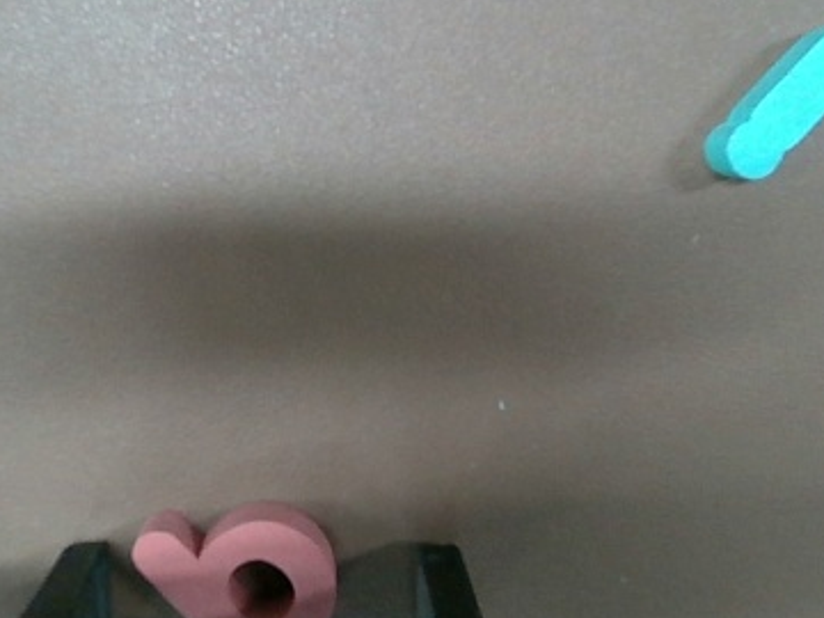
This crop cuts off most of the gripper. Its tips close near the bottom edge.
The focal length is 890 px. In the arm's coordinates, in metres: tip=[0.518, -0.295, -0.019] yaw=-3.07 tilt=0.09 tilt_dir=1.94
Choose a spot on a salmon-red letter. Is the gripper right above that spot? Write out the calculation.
Salmon-red letter: pixel (241, 580)
Where the gripper would land: (260, 590)
Error right in the image ≈ -0.002 m
Error up in the image ≈ 0.009 m
Image right, in the arm's axes = (cos(yaw), sin(yaw)) = (cos(-3.07), sin(-3.07)) = (-0.997, -0.072)
Image up, in the arm's axes = (-sin(yaw), cos(yaw)) = (0.072, -0.997)
Move = error right · image right + error up · image up = -0.002 · (-0.997, -0.072) + 0.009 · (0.072, -0.997) = (0.003, -0.009) m
Goal = tip + move = (0.518, -0.295) + (0.003, -0.009) = (0.521, -0.304) m
Distance to move = √(0.003² + (-0.009)²) = 0.009 m
Lined up (within 0.02 m)? 0.009 < 0.02, so yes
